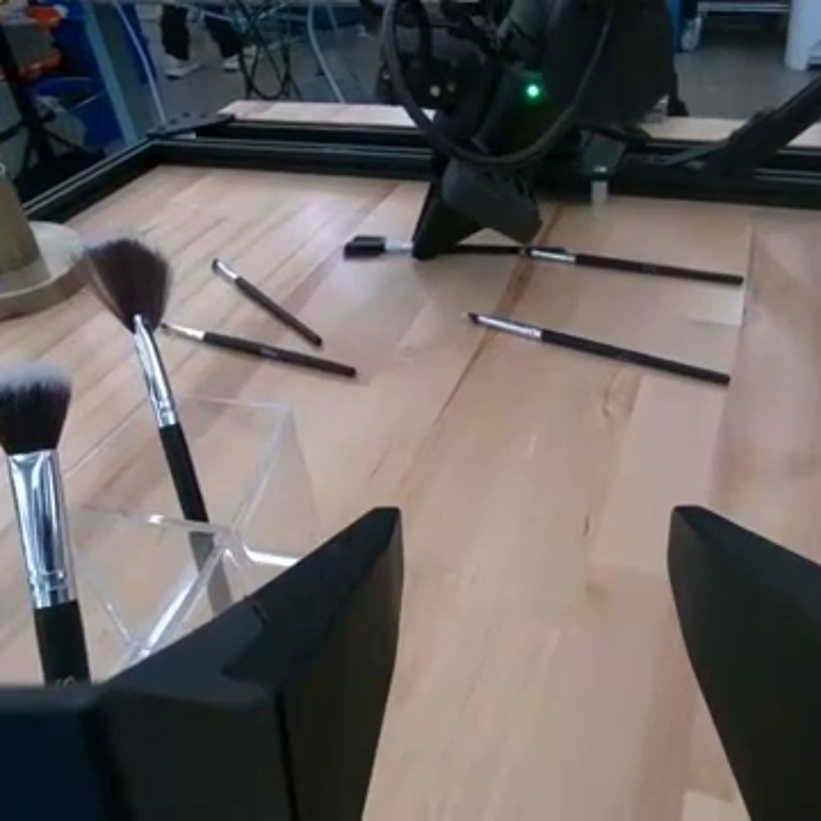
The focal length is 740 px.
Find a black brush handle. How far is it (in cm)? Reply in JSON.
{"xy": [55, 619], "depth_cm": 21.5}
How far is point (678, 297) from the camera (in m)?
0.444
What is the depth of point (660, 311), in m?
0.434
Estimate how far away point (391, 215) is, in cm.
56.0
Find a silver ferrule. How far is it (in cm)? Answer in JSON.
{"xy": [37, 482], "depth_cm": 21.5}
